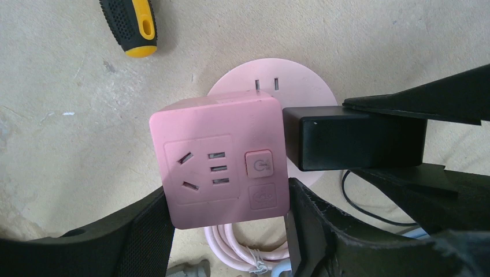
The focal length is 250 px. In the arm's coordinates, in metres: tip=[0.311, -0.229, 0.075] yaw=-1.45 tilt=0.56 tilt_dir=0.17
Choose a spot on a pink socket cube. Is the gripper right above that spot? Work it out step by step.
Pink socket cube: pixel (219, 162)
Going straight down, the gripper lands at: (235, 181)
Error right in the picture ≈ -0.004 m
Error up in the picture ≈ 0.026 m
Picture right, in the arm's axes = (cos(yaw), sin(yaw)) = (cos(-1.45), sin(-1.45)) = (0.121, -0.993)
Picture up, in the arm's axes = (-sin(yaw), cos(yaw)) = (0.993, 0.121)
Move = error right × picture right + error up × picture up = -0.004 × (0.121, -0.993) + 0.026 × (0.993, 0.121) = (0.025, 0.007) m
Goal = tip + move = (0.311, -0.229) + (0.025, 0.007) = (0.336, -0.222) m
Distance to move = √(0.025² + 0.007²) = 0.026 m
Lined up (within 0.02 m)? 0.026 ≥ 0.02, so no
